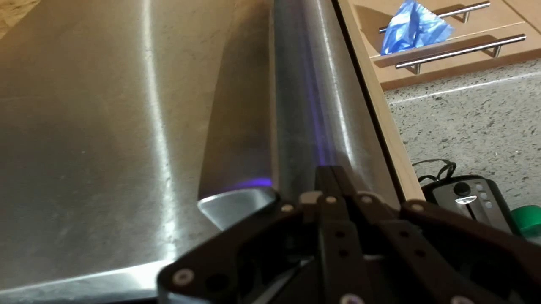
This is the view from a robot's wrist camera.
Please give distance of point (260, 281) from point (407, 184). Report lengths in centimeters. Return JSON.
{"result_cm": 25.6}
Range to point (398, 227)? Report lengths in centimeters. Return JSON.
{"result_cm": 10.1}
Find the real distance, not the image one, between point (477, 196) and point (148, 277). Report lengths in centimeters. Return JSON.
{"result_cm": 66.2}
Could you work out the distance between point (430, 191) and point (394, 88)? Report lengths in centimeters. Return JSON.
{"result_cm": 27.2}
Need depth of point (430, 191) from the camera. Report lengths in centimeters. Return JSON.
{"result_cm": 66.1}
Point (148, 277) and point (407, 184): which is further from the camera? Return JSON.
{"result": "point (407, 184)"}
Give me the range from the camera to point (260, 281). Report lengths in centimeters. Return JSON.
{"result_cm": 10.8}
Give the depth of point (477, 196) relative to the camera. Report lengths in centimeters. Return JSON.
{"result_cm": 62.2}
